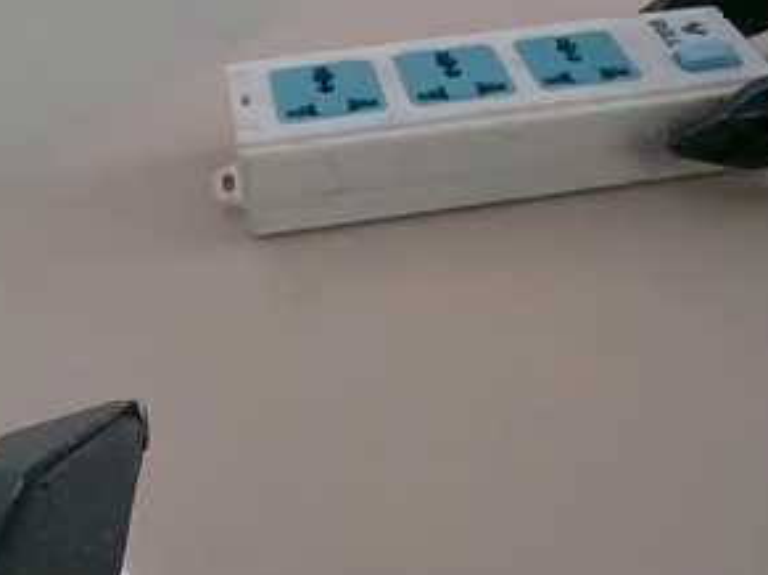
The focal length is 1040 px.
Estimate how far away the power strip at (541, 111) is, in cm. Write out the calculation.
True size ≈ 16.1 cm
Opposite edges: (239, 151), (744, 85)
Size in the image = √((744 - 239)² + (151 - 85)²) = 509 px
Depth = focal length · true size / size in the image = 1040 · 16.1 / 509 = 32.9 cm
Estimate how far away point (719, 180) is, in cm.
35.0
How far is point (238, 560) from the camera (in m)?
0.248
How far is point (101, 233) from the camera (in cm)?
33.9
